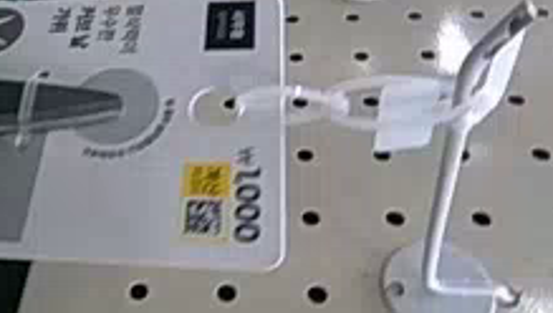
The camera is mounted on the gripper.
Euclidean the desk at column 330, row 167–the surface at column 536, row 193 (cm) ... no desk in view
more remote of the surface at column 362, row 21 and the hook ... surface at column 362, row 21
